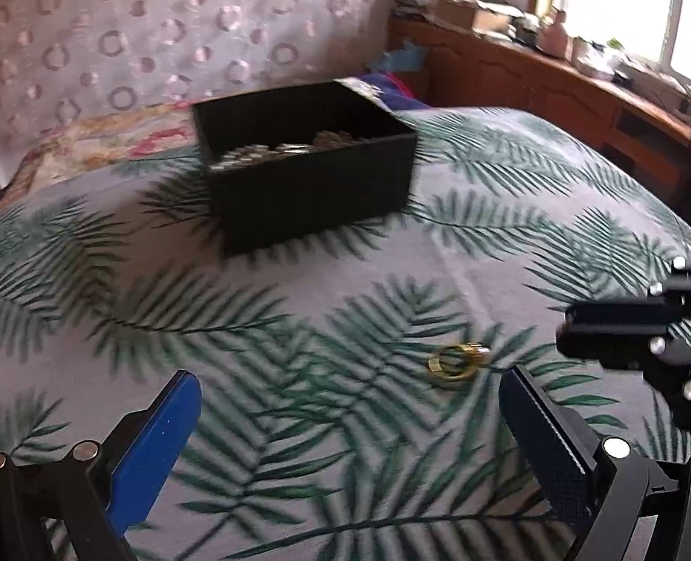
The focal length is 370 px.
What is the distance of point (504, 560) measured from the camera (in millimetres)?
102

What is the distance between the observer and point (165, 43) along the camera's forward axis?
145.9 cm

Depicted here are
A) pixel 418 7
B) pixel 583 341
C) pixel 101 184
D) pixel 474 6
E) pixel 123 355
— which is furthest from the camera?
pixel 418 7

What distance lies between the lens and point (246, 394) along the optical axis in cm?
15.2

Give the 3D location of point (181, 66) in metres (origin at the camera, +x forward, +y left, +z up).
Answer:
(1.597, 0.878, 1.127)

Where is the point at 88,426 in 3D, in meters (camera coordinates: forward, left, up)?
(0.131, 0.118, -0.068)

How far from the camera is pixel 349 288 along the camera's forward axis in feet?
0.650

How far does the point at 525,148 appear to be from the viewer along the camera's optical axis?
345mm

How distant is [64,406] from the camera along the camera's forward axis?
0.135m

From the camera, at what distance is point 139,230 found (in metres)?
0.228

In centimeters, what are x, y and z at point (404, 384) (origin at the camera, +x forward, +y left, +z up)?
(15.9, -2.6, -4.6)

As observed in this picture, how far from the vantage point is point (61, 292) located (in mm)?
184

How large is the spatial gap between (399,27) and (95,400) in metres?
2.295

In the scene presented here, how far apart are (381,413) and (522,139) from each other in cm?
35.4

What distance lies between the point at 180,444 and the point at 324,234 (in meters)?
0.160

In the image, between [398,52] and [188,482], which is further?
[398,52]

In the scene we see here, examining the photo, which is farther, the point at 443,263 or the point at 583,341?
the point at 443,263

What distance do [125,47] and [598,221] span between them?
207.7cm

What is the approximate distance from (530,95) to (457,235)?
1416mm

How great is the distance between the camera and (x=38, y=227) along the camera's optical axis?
0.230m

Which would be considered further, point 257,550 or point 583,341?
point 583,341

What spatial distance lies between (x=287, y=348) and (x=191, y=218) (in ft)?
0.420

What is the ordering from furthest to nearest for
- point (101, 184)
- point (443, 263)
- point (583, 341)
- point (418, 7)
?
1. point (418, 7)
2. point (101, 184)
3. point (443, 263)
4. point (583, 341)
